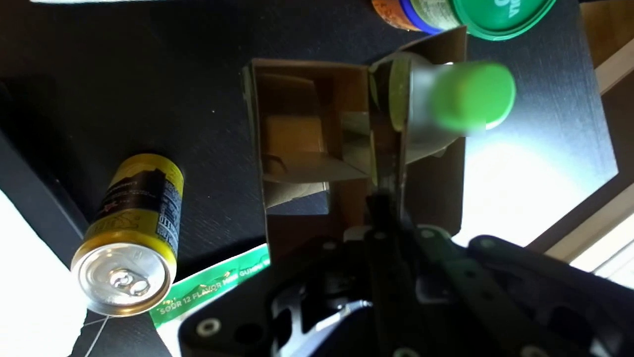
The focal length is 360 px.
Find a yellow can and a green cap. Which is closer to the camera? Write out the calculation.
Yellow can: at (124, 259), depth ≈ 21.2 cm
Green cap: at (472, 99), depth ≈ 11.4 cm
Depths: 11.4 < 21.2
Closer to the camera: green cap
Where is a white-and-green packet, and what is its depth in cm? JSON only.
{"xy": [199, 289], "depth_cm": 38.5}
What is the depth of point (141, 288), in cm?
22.2
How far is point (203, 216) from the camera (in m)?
0.373
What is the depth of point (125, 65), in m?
0.297
